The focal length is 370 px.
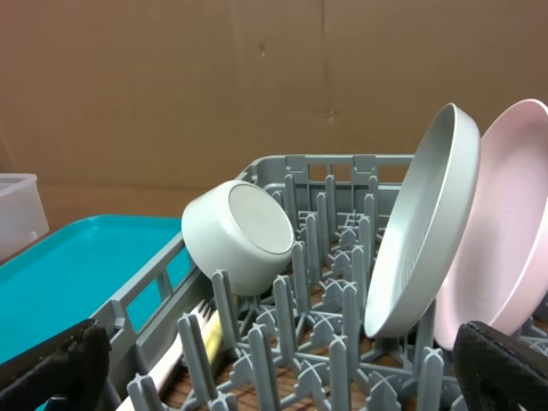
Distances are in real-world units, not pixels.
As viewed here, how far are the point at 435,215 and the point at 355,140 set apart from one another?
1.364ft

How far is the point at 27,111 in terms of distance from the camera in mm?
823

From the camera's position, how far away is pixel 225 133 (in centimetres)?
66.8

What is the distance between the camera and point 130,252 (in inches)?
20.70

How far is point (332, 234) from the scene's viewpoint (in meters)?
0.483

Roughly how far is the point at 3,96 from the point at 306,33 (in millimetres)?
710

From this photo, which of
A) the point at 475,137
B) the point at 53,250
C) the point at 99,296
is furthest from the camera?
the point at 53,250

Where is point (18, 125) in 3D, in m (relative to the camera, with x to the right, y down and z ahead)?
(-0.585, -0.185, 0.853)

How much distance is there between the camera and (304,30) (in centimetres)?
55.0

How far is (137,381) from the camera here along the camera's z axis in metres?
0.200

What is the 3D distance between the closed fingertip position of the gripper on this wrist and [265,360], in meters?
0.157

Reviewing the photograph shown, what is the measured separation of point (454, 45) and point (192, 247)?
0.437 m

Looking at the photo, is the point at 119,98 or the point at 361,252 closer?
the point at 361,252

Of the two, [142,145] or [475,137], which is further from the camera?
[142,145]

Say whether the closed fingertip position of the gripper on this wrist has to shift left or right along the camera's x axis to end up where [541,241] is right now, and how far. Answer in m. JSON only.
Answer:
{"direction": "right", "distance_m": 0.130}

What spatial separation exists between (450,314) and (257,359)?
155 millimetres

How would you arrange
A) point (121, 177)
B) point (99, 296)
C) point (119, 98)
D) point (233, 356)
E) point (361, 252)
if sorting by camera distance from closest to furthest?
point (233, 356), point (361, 252), point (99, 296), point (119, 98), point (121, 177)

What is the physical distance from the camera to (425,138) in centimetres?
32.4

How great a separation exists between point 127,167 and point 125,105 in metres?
0.132

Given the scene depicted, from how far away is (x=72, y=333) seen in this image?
0.082 metres

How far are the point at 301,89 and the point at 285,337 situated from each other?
41.2 centimetres

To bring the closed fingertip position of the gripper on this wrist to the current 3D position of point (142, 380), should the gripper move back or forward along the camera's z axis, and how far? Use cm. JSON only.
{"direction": "forward", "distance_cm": 10.6}

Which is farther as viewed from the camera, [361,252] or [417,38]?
[417,38]

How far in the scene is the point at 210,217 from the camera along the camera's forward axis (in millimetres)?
327

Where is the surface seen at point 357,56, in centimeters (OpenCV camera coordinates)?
(12.4, -21.9, 53.9)

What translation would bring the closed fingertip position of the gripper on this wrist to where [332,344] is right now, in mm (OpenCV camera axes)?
(32, 45, 117)

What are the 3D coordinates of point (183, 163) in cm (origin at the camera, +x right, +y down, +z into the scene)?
(-17.7, -8.2, 73.0)
